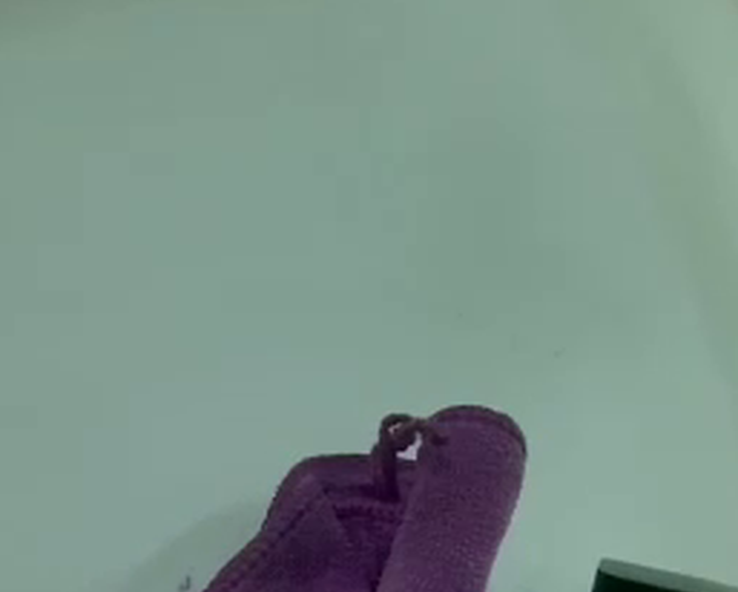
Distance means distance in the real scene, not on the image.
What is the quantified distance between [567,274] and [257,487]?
0.201m

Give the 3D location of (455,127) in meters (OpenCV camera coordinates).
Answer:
(0.041, -0.083, 0.217)

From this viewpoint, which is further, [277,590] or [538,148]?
[538,148]

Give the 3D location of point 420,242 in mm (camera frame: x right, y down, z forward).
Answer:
(22, -23, 191)

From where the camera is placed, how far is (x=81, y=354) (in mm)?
118

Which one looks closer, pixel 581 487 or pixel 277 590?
pixel 277 590

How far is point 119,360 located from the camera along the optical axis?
0.405 ft

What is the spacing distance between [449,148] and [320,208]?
79mm

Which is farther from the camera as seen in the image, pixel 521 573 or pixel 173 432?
pixel 521 573

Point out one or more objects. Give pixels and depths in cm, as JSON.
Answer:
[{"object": "cloth", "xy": [380, 553], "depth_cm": 9.1}]

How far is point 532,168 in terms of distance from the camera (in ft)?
0.795

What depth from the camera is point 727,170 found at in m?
0.430

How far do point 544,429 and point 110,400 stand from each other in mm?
201

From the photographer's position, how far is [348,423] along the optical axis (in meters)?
0.157

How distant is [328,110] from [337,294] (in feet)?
0.254

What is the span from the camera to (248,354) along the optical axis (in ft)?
0.474

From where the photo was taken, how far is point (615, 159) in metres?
0.295

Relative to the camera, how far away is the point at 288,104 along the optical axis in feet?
0.568
